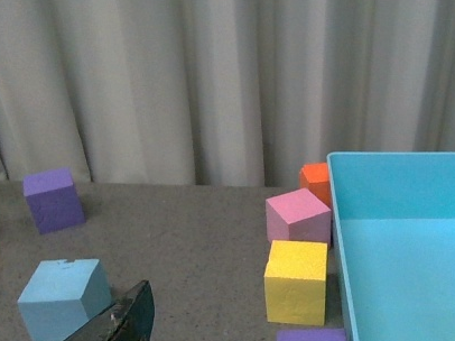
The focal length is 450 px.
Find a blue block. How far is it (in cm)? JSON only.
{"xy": [67, 293], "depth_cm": 41.5}
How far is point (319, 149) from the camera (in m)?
0.699
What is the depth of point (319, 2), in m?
0.589
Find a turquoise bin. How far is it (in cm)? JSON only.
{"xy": [443, 234], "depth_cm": 59.6}
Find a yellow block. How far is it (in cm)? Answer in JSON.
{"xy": [296, 270], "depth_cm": 43.6}
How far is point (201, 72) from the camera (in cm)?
65.5
